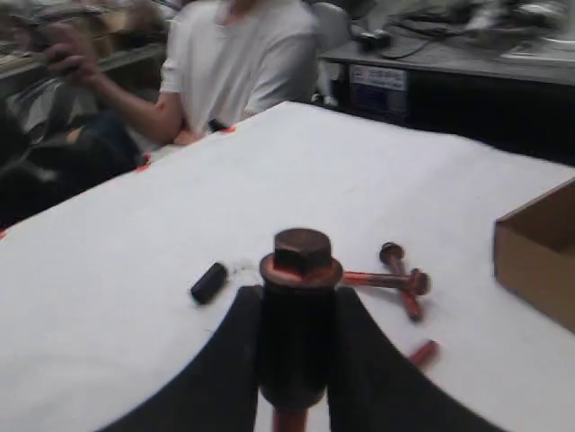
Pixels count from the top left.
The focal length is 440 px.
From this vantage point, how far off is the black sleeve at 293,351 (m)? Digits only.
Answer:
0.099
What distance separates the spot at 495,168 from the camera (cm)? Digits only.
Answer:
41.6
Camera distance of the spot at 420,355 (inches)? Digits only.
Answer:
10.4
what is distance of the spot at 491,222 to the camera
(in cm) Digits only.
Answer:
35.2
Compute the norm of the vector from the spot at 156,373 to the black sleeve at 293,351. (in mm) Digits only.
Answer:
234
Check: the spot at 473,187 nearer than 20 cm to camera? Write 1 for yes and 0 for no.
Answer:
0
